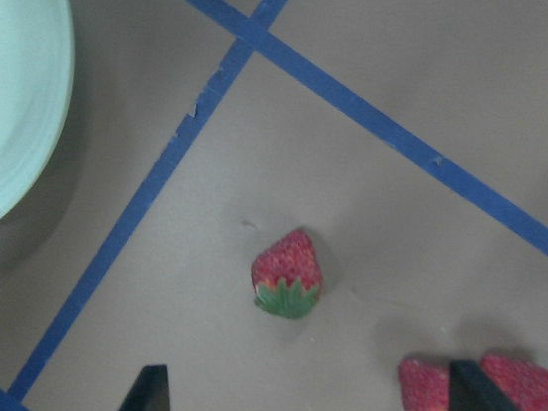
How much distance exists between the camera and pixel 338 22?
0.199 meters

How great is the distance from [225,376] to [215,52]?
156 mm

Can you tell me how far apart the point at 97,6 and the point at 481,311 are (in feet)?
0.734

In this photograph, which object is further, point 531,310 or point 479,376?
point 531,310

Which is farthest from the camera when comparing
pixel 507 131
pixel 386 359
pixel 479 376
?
pixel 386 359

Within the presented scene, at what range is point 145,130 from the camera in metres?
0.216

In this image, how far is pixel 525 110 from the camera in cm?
19.6

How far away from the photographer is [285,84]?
206 millimetres

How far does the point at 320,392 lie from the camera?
0.739 ft

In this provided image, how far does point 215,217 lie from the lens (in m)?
0.218

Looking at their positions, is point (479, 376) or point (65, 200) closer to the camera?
point (479, 376)

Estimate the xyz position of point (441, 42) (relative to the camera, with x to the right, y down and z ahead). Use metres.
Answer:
(0.071, -0.069, 0.196)

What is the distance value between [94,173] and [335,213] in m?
0.117

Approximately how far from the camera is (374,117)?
20.3 centimetres

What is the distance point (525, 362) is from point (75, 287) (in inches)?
8.51

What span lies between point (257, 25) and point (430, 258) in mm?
130

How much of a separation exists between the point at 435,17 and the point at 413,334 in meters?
0.141

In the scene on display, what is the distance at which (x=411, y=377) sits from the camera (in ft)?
0.672

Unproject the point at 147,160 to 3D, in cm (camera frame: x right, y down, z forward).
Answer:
(-6.0, -2.1, 21.8)

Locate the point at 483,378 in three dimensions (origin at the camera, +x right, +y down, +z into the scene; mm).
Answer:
(60, 49, 131)

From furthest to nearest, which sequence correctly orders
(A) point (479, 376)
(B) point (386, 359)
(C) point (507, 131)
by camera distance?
(B) point (386, 359)
(C) point (507, 131)
(A) point (479, 376)

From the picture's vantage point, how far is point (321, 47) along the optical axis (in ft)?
0.661
